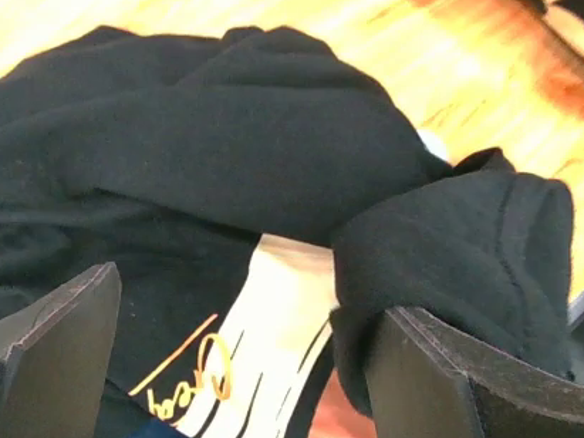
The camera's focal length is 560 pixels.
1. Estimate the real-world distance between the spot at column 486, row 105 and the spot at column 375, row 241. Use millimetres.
298 mm.
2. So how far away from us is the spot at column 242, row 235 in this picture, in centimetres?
21.8 cm.
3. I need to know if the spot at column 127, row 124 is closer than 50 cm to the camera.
Yes.
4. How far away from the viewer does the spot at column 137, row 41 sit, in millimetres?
244 mm.
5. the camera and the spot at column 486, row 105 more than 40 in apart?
No.
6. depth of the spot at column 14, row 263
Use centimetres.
19.9 cm.
